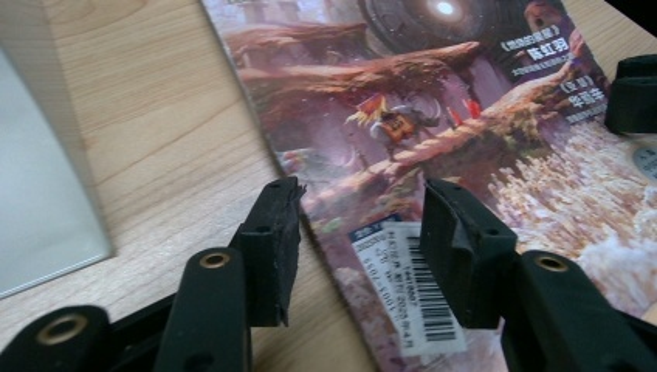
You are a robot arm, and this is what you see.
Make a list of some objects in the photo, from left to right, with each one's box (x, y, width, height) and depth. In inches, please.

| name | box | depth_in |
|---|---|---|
| black plastic part | [0, 305, 108, 67] | 2.3 |
| black plastic part | [153, 248, 98, 124] | 2.4 |
| colorful magazine | [203, 0, 454, 370] | 5.4 |
| black plastic part | [420, 180, 98, 149] | 3.3 |
| black plastic part | [505, 251, 152, 121] | 2.4 |
| black plastic part | [604, 54, 53, 79] | 5.9 |

